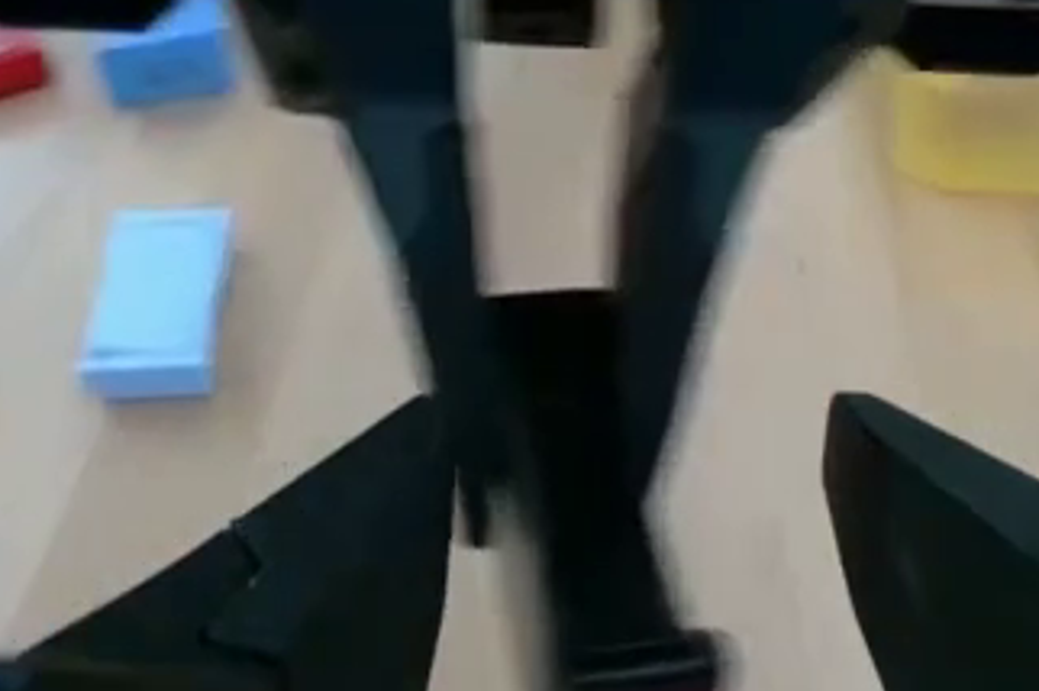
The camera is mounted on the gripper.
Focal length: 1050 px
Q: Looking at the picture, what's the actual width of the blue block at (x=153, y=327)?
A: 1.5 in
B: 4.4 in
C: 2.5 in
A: A
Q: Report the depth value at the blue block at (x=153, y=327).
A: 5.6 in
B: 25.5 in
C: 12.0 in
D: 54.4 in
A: C
